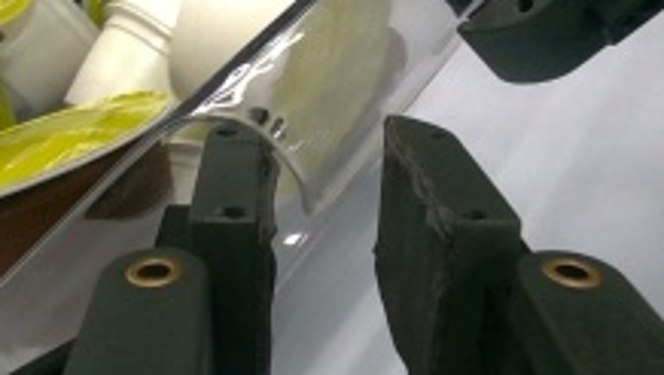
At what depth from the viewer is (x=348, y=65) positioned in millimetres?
117

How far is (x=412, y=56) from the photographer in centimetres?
13.0

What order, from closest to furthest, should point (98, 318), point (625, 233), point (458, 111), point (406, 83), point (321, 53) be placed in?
point (98, 318)
point (321, 53)
point (406, 83)
point (625, 233)
point (458, 111)

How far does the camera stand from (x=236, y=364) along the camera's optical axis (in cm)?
7.6

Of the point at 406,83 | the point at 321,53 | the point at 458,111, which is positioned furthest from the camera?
the point at 458,111

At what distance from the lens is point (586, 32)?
11.6cm

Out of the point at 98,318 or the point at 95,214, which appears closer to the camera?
the point at 98,318

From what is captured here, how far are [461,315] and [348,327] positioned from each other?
110mm

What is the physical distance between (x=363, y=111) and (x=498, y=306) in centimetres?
5.9

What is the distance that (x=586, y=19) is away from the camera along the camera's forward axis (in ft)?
0.37

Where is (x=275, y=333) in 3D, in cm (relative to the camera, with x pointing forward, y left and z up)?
(17.8, 1.6, -3.9)

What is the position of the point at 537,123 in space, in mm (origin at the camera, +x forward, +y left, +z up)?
(231, -70, 22)

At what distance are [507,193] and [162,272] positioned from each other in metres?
0.16

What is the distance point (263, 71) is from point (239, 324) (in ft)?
0.14

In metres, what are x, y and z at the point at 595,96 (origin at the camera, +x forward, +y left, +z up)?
(0.241, -0.093, 0.032)

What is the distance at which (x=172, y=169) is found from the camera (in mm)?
97

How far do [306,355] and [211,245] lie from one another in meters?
0.11

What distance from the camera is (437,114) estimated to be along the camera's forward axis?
0.751 ft

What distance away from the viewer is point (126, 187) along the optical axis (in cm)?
9.1

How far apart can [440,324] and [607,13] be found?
0.07 meters

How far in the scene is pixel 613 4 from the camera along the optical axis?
112mm

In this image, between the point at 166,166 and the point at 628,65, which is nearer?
the point at 166,166

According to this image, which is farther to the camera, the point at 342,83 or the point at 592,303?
the point at 342,83
